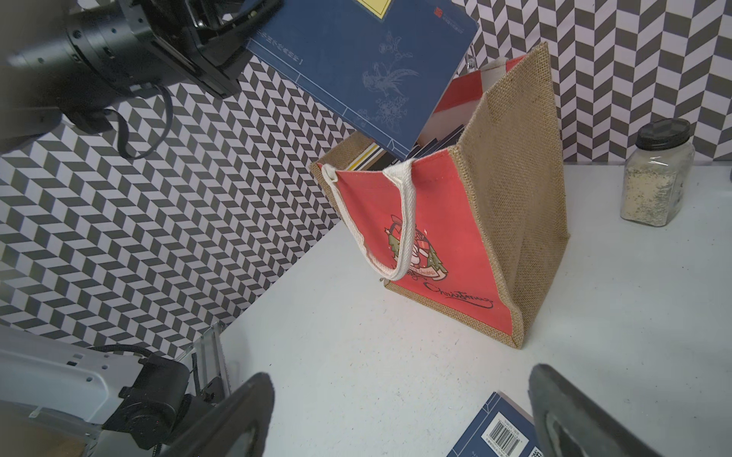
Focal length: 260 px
Q1. How far does the spot at [549, 231] lie from the point of view of this shot?
A1. ~31.0 cm.

Q2. Not the pixel distance, the real one: how far is the spot at [633, 174] from the spot at [400, 250]?
A2. ~30.2 cm.

Q3. Find the distance between the spot at [299, 292] and the spot at [168, 180].
A3. ~36.0 cm.

Q4. Along the viewing direction, how far away is the spot at [400, 250]?
A4. ~25.7 cm.

Q5. Tell me the distance between the camera and the spot at [635, 35].
A5. ~35.4 cm.

Q6. I'd like the distance from the camera to the spot at [633, 174].
A6. ~30.9 cm.

